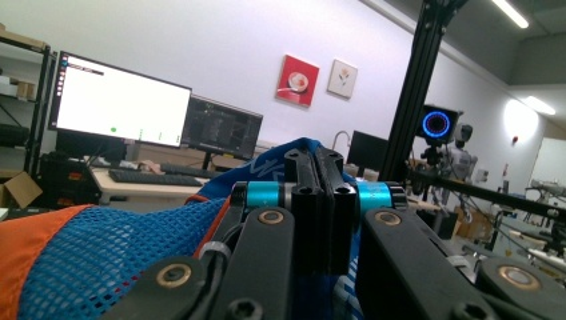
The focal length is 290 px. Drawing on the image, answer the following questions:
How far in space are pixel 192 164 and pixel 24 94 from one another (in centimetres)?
135.0

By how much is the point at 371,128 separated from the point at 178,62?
2.619 metres

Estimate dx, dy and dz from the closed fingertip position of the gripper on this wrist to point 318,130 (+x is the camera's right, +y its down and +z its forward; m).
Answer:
(0.431, -0.381, 3.532)

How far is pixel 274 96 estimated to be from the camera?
130.04 inches

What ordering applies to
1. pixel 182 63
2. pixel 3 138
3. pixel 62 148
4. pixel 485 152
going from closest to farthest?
pixel 3 138 → pixel 62 148 → pixel 182 63 → pixel 485 152

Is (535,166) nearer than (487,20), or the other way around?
(487,20)

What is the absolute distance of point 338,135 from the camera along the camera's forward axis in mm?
3773

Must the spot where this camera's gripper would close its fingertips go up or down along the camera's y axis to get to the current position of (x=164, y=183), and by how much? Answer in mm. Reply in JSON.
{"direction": "down", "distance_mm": 108}

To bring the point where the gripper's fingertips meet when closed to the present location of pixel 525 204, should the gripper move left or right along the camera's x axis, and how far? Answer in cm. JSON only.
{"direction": "right", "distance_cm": 71.3}

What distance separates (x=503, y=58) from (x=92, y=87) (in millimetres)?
6157

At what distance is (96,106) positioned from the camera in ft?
4.571

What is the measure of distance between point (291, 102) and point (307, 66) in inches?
18.61

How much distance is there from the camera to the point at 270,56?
10.509ft

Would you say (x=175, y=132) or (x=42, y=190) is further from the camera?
(x=42, y=190)

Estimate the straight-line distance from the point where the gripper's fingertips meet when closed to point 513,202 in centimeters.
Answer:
105.1

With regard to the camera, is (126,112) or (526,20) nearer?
(126,112)

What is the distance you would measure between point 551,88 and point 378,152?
414.6 centimetres

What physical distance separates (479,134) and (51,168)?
5935 millimetres

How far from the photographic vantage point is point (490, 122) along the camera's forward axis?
509.0 cm

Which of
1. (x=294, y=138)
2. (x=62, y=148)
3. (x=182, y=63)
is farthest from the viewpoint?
(x=294, y=138)

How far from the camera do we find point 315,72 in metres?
3.498

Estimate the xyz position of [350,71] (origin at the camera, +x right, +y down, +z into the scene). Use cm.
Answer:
(86.2, -113.7, 371.8)

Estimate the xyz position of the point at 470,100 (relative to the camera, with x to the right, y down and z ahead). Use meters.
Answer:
(3.119, -0.985, 4.794)

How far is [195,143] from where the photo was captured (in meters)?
1.779

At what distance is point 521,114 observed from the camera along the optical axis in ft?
17.893

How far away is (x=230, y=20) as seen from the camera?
2933 millimetres

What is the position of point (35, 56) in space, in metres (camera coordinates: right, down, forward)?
(-2.010, -0.837, 2.333)
